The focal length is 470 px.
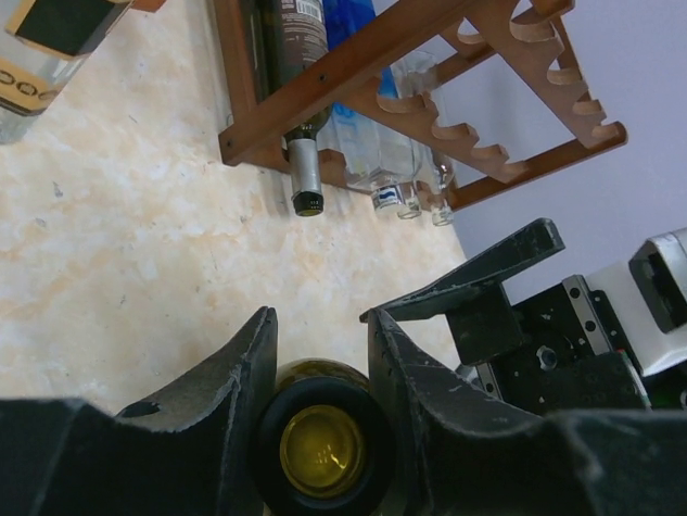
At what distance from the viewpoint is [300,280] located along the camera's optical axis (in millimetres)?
446

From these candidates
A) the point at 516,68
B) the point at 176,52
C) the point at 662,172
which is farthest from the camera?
the point at 662,172

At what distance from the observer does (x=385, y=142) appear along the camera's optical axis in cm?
48.6

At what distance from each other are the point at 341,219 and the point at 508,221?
0.389 meters

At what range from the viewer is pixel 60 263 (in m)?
0.278

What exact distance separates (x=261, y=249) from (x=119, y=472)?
1.241 feet

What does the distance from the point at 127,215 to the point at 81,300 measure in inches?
2.80

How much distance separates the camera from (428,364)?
0.098 m

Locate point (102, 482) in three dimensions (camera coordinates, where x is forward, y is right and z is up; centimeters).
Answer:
(4.2, -2.2, -2.1)

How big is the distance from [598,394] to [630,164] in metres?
0.574

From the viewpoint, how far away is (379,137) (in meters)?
0.480

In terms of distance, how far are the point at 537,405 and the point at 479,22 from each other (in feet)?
0.802

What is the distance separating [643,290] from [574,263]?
0.564 meters

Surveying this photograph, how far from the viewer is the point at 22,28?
7.78 inches

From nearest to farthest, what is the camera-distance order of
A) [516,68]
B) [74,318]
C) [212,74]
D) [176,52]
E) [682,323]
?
[682,323]
[74,318]
[516,68]
[176,52]
[212,74]

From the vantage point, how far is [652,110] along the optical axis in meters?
0.674

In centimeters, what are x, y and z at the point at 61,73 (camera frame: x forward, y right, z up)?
(22.4, -14.0, 9.2)

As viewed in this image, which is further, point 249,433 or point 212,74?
point 212,74

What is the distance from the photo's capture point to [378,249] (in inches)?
22.68

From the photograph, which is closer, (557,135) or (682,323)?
(682,323)

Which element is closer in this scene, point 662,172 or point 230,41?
point 230,41

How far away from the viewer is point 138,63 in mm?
373

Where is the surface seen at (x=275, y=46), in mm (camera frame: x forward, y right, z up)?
(436, -65, 199)
